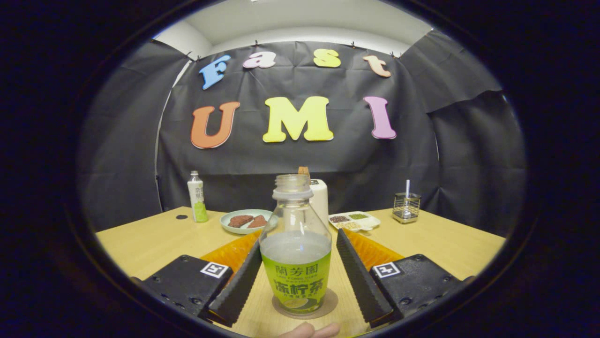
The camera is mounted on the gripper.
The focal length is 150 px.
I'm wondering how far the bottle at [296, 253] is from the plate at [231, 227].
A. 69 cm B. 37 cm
B. 37 cm
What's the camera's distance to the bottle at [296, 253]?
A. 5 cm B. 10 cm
B. 10 cm
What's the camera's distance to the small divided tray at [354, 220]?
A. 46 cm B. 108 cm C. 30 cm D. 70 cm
A. 46 cm
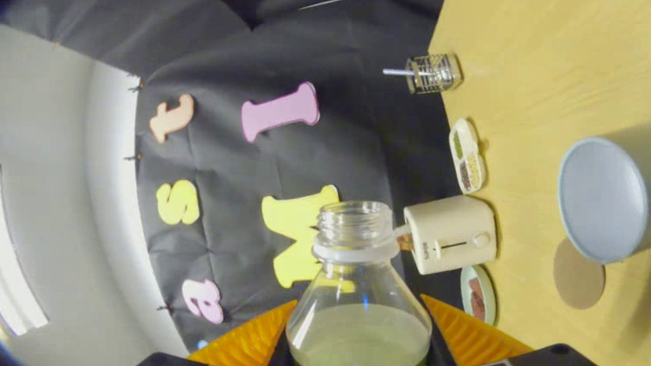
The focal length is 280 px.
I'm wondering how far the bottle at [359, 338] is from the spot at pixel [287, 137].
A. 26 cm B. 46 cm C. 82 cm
C. 82 cm
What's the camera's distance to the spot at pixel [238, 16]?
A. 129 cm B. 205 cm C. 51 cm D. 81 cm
D. 81 cm
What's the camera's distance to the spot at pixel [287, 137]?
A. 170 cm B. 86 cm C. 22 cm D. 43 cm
B. 86 cm
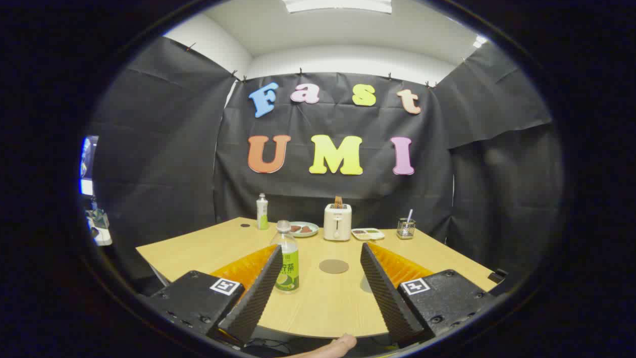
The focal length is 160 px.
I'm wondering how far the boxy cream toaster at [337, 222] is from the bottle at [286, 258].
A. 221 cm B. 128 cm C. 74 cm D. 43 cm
D. 43 cm
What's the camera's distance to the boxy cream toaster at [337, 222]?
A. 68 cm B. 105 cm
A. 68 cm
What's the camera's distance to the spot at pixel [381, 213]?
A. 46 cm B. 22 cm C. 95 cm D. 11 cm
C. 95 cm
